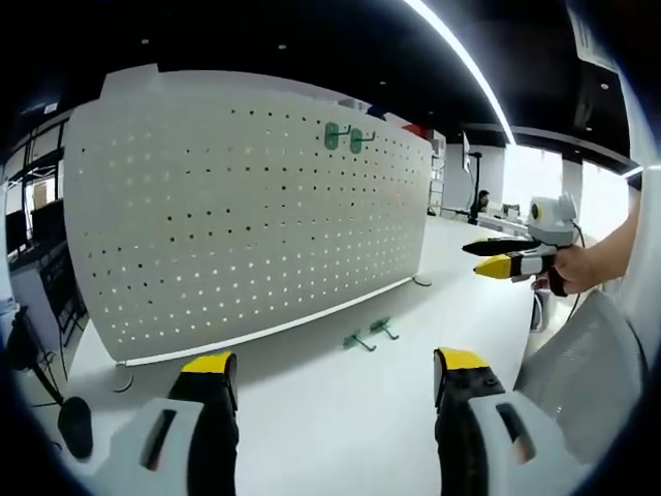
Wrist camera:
Give me the range from the camera to pixel <415, 250>. Use centimeters.
55.1 cm, roughly.
Give me the range from the camera to the white pegboard mounting plate @ <248, 207>. Use centimeters.
26.5 cm, roughly.
Give me the range from the camera to the white table @ <331, 424>. Use centimeters.
18.9 cm, roughly.
Give me the range from the camera to pixel <265, 266>. Use centimeters.
30.5 cm, roughly.
Give me the range from the camera to pixel <411, 397>. Use centimeters.
22.3 cm, roughly.
Give me the range from the camera to pixel <202, 172>. Use centimeters.
21.5 cm, roughly.
